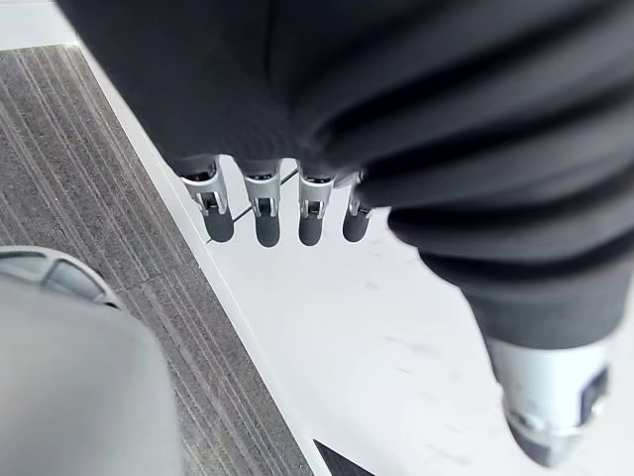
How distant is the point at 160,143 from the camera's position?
0.08 metres

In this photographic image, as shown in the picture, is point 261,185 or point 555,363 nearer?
point 555,363

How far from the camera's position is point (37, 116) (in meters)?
0.48

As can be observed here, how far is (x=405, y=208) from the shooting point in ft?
0.24

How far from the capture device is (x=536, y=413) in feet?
0.27

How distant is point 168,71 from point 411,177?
0.05 meters

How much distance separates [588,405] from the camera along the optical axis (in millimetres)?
80

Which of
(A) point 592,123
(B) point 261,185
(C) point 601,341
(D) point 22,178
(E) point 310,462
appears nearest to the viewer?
(A) point 592,123

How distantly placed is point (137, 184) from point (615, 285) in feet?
2.14

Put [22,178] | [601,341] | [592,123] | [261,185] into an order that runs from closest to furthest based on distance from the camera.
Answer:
[592,123]
[601,341]
[261,185]
[22,178]

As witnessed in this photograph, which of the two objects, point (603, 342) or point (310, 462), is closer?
point (603, 342)

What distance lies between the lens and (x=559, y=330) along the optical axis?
0.225 feet

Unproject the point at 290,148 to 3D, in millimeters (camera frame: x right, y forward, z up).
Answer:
(-9, 76, 25)

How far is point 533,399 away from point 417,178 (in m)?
0.07

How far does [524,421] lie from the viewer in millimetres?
86

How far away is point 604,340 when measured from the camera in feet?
0.25

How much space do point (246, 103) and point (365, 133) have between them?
0.03 m

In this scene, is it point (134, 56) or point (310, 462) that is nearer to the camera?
point (134, 56)

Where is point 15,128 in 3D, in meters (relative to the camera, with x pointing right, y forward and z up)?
(-0.495, 0.467, 0.186)

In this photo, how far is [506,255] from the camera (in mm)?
63

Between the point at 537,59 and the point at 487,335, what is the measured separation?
0.07 meters

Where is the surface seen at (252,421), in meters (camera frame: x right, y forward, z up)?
(-0.161, 0.652, -0.387)

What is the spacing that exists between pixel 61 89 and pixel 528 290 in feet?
2.35
